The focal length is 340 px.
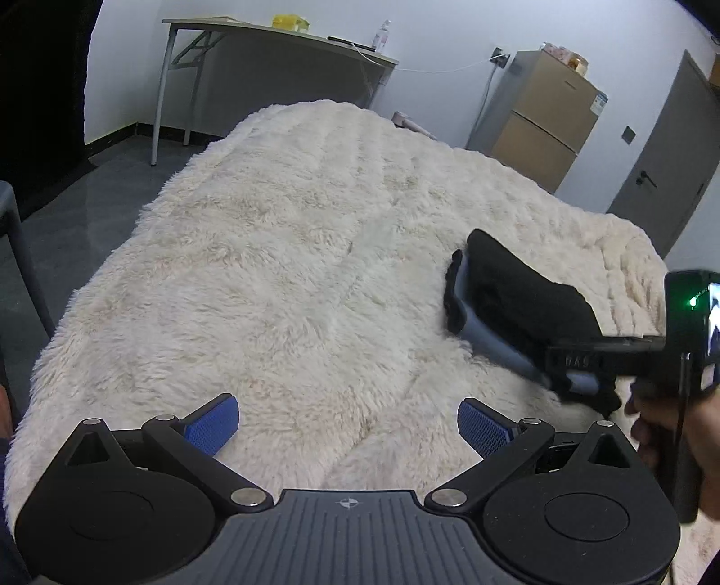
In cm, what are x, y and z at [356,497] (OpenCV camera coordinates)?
(0.2, 3.6, 6.3)

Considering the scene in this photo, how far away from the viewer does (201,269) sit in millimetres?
231

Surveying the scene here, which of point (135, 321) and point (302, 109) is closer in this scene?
point (135, 321)

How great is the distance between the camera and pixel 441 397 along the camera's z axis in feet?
0.70

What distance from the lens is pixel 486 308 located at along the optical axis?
0.29 meters

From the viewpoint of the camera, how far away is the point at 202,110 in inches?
56.38

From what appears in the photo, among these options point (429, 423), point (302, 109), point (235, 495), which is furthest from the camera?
point (302, 109)

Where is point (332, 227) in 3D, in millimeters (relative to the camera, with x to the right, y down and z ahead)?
(-16, -91, 321)

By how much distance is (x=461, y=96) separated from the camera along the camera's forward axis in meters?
1.35

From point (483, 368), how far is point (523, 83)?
1.41 meters

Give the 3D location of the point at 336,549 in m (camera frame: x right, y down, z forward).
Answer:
(-0.002, 0.039, 0.049)

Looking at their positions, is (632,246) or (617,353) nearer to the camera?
(617,353)

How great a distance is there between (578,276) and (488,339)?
391 millimetres

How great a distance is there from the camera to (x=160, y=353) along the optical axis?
6.87 inches

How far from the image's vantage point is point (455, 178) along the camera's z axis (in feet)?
1.81

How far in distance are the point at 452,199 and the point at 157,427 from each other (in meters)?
0.49

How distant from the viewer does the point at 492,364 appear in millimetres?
251

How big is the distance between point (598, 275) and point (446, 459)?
61.2 centimetres

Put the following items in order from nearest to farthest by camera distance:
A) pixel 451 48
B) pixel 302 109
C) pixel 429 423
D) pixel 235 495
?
pixel 235 495 < pixel 429 423 < pixel 302 109 < pixel 451 48

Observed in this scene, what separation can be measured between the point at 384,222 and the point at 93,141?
1796mm

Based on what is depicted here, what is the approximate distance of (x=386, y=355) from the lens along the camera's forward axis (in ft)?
0.76

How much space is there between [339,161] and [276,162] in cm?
11.6

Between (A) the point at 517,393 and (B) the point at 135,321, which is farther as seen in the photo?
(A) the point at 517,393
